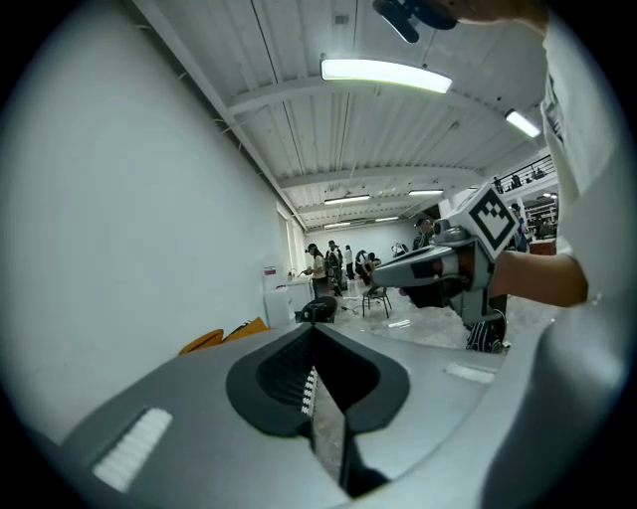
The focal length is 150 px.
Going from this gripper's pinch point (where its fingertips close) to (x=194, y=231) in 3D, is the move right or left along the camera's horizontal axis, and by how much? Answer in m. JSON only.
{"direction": "left", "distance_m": 0.893}

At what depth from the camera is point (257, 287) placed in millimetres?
1759

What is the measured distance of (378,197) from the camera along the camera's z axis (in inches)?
164.19

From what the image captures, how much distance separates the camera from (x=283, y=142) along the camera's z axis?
190.0 cm

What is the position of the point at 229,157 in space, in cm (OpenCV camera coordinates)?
(-101.0, -110.7, 142.0)

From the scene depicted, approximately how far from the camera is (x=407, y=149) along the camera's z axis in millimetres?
2243

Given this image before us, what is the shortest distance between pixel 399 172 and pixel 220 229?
349.8 centimetres

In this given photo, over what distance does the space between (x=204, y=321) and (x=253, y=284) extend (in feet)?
2.73

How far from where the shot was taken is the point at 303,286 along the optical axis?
2813mm

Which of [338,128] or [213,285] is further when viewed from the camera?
[338,128]

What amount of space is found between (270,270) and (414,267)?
74.08 inches

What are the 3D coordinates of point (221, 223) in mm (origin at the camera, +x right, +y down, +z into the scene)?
(-889, -279, 1251)

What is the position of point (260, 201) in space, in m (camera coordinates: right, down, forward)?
(-0.918, -0.842, 2.283)

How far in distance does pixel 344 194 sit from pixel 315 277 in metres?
2.51

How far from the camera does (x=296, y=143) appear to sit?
6.452ft

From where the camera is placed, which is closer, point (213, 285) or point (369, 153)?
point (213, 285)

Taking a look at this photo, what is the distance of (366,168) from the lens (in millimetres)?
2841

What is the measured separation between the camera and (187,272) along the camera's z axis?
800mm

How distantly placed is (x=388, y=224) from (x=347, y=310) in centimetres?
333.0

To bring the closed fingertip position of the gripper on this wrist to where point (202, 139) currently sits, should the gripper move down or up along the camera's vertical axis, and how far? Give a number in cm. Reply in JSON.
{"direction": "up", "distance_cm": 107.4}

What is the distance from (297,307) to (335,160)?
9.445 feet

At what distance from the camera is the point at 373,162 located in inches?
105.55

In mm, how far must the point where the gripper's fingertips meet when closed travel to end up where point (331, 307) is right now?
1718

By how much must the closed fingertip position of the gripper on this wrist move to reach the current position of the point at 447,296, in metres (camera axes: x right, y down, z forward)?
(0.162, 0.004, 0.045)

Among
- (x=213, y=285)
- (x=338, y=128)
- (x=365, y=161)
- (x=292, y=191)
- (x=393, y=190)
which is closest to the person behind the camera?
(x=213, y=285)

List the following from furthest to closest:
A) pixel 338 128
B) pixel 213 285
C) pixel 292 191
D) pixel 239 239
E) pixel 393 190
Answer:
pixel 393 190 → pixel 292 191 → pixel 338 128 → pixel 239 239 → pixel 213 285
